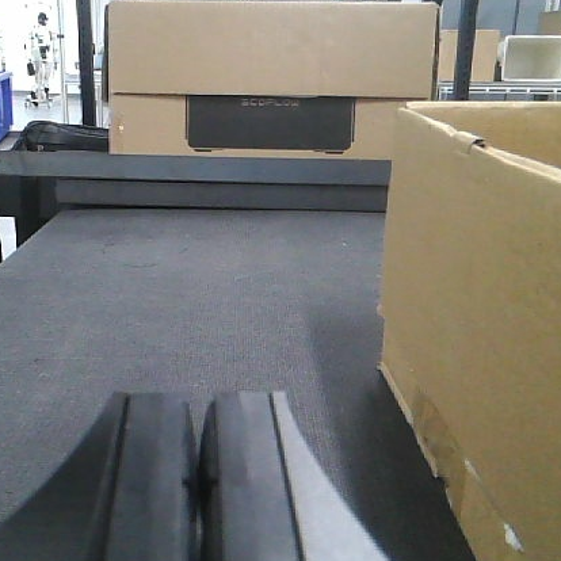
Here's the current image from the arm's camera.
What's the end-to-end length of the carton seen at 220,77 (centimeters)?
It's 48.3 cm long.
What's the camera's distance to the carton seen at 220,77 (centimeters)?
About 98.8 cm.
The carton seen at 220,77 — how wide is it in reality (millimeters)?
224 mm or so.
